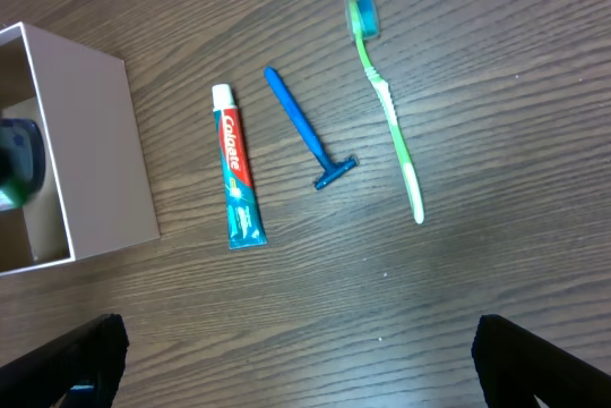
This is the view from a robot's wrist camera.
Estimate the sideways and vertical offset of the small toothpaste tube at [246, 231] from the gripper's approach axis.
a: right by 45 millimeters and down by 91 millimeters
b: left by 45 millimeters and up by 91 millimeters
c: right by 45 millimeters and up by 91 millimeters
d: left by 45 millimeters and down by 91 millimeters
d: left by 45 millimeters and down by 91 millimeters
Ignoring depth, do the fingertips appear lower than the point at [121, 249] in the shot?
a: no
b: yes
b: yes
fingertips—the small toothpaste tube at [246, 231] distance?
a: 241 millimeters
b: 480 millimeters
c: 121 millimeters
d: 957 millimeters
a: 241 millimeters
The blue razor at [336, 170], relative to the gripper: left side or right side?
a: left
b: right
b: right
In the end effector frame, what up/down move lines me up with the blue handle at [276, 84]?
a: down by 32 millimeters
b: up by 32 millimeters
b: up by 32 millimeters
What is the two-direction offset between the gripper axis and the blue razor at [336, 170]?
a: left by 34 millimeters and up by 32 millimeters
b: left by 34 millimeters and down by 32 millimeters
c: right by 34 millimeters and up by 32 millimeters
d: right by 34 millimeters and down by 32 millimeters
d: right by 34 millimeters and down by 32 millimeters
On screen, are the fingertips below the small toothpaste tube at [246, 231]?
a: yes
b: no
a: yes
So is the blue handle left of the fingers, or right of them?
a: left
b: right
a: left
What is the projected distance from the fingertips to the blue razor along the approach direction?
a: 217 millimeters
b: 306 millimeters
a: 217 millimeters
